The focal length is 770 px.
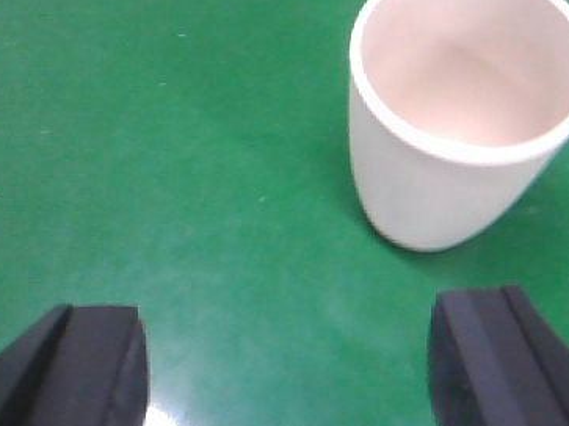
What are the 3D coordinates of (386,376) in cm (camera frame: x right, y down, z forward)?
(4.0, 6.4, 31.0)

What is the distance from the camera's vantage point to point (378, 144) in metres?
0.249

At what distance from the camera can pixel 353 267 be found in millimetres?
329

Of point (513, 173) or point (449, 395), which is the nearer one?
point (449, 395)

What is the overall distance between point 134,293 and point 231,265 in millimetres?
42

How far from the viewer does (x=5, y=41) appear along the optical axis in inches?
15.01

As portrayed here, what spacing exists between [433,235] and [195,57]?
0.153 metres

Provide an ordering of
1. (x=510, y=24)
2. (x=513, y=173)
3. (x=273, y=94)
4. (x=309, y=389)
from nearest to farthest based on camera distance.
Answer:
1. (x=513, y=173)
2. (x=510, y=24)
3. (x=309, y=389)
4. (x=273, y=94)

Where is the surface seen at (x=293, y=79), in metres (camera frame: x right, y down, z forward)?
(0.005, -0.065, 0.370)

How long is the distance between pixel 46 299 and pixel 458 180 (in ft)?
0.586

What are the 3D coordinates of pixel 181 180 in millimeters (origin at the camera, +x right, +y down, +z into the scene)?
(-46, -15, 347)

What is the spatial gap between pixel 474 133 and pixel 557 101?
0.060 meters

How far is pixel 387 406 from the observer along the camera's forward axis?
30.5 centimetres

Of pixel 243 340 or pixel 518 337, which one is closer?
pixel 518 337

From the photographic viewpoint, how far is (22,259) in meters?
0.332

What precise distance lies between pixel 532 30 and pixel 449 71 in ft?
0.138

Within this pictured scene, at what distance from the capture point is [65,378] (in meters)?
0.094

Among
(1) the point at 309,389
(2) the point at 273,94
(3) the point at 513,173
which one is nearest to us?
(3) the point at 513,173

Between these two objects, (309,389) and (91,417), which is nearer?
(91,417)

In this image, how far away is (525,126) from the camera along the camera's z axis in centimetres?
28.7

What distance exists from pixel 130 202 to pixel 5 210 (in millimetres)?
54

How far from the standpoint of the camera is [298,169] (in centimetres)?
34.9

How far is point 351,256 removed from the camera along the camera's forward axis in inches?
13.03
